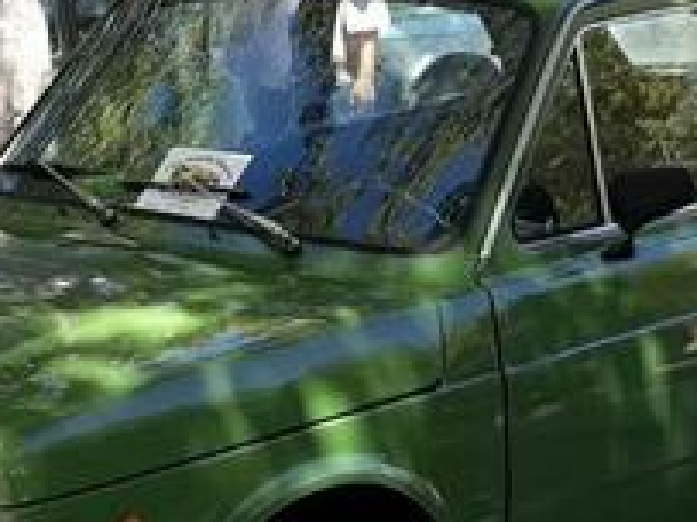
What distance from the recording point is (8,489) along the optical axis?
3307 millimetres

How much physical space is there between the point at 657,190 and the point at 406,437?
2.70 ft

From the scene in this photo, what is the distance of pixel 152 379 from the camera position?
139 inches

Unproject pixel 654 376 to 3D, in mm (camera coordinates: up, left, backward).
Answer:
(-261, -694, -4404)

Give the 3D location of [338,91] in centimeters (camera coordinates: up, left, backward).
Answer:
(39, 2, -449)

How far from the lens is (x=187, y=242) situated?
433 cm

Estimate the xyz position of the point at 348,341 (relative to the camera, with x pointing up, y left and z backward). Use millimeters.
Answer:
(-159, 0, -3814)

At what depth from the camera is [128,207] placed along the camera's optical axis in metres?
4.52

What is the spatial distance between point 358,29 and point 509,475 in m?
1.15

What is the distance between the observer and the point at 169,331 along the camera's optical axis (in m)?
3.77

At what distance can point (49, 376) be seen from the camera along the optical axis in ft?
11.7

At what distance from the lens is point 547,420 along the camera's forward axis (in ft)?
13.6

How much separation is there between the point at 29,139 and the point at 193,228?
80 centimetres

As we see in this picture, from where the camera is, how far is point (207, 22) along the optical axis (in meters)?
4.87

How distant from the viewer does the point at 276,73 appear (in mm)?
4599

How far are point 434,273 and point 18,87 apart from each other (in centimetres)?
422

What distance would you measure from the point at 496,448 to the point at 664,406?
58 centimetres

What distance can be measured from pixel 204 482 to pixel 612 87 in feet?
5.02
